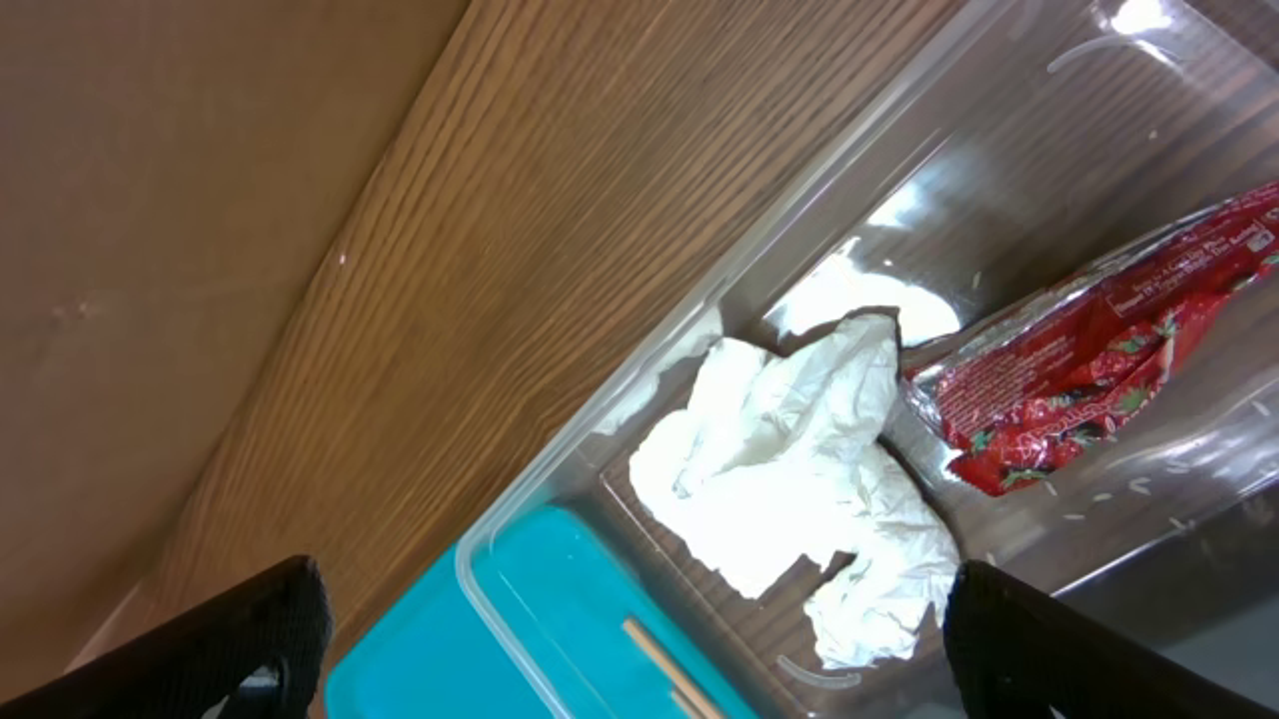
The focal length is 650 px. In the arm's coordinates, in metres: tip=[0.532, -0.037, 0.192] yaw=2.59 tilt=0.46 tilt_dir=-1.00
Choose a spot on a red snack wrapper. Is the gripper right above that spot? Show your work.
Red snack wrapper: at (1060, 368)
Spot straight below the gripper: (822, 347)
Gap right in the image ≈ 0.078 m
Gap up in the image ≈ 0.003 m
Image right, in the arm's axes = (cos(yaw), sin(yaw)) = (cos(2.59), sin(2.59)) = (-0.852, 0.524)
Image up, in the arm's axes = (-sin(yaw), cos(yaw)) = (-0.524, -0.852)
Move = gap right * image right + gap up * image up = 0.078 * (-0.852, 0.524) + 0.003 * (-0.524, -0.852) = (-0.068, 0.038) m
Target = tip + move = (0.532, -0.037) + (-0.068, 0.038) = (0.464, 0.001) m
Length of the move = sqrt((-0.068)^2 + 0.038^2) = 0.078 m
Lined up (within 0.02 m)? 0.078 >= 0.02, so no
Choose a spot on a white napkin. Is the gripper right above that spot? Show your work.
White napkin: at (766, 478)
Spot straight below the gripper: (822, 347)
Gap right in the image ≈ -0.016 m
Gap up in the image ≈ -0.052 m
Image right, in the arm's axes = (cos(yaw), sin(yaw)) = (cos(2.59), sin(2.59)) = (-0.852, 0.524)
Image up, in the arm's axes = (-sin(yaw), cos(yaw)) = (-0.524, -0.852)
Move = gap right * image right + gap up * image up = -0.016 * (-0.852, 0.524) + (-0.052) * (-0.524, -0.852) = (0.041, 0.036) m
Target = tip + move = (0.532, -0.037) + (0.041, 0.036) = (0.573, -0.001) m
Length of the move = sqrt(0.041^2 + 0.036^2) = 0.055 m
Lined up (within 0.02 m)? 0.055 >= 0.02, so no
